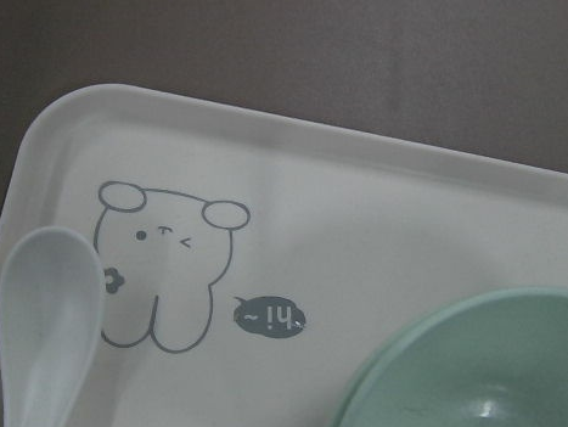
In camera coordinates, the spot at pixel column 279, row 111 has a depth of 10 inches.
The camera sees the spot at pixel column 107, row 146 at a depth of 9 inches.
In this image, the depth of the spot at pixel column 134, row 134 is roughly 9 inches.
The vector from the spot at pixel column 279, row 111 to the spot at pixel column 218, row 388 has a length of 5 inches.
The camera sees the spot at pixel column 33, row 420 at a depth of 7 inches.
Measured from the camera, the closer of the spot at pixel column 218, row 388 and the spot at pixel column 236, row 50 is the spot at pixel column 218, row 388.
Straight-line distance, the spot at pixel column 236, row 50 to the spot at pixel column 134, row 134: 2 inches.
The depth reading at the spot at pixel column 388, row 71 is 10 inches.
